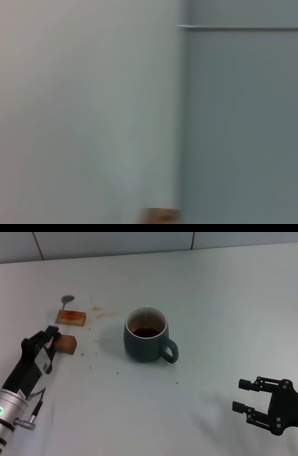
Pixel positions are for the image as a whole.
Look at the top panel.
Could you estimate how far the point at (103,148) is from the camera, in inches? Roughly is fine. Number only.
8

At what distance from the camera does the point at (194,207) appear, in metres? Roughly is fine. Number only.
0.50

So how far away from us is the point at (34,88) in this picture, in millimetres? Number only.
119

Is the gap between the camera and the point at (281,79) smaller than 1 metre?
Yes

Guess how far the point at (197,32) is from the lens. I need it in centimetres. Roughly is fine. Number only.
45

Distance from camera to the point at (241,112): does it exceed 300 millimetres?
Yes

